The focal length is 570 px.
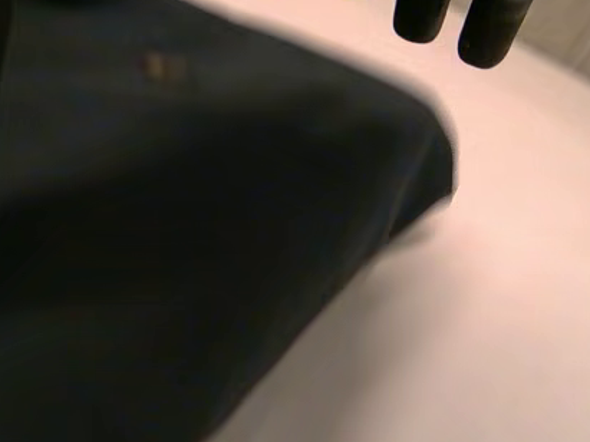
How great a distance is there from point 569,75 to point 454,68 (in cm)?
18.1

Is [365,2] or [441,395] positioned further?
[365,2]

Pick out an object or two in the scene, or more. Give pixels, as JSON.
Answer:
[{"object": "shorts", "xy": [150, 283]}]

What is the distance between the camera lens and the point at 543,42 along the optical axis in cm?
63.0

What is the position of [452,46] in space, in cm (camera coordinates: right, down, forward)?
(15.3, -17.0, 55.6)

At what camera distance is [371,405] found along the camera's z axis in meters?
0.197

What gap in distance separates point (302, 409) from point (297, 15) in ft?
1.232

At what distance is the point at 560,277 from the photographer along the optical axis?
0.978ft

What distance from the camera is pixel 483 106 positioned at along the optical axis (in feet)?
1.486

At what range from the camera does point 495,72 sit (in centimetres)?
53.3

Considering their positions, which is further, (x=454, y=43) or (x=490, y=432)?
(x=454, y=43)

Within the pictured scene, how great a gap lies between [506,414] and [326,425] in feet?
0.240

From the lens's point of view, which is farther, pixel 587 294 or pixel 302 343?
pixel 587 294

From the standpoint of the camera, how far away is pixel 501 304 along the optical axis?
0.265m

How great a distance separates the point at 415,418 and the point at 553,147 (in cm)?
30.5

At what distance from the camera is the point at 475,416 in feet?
0.687

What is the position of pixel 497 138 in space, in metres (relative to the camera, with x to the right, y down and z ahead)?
(0.143, -0.059, 0.412)

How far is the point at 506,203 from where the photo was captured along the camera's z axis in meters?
0.340
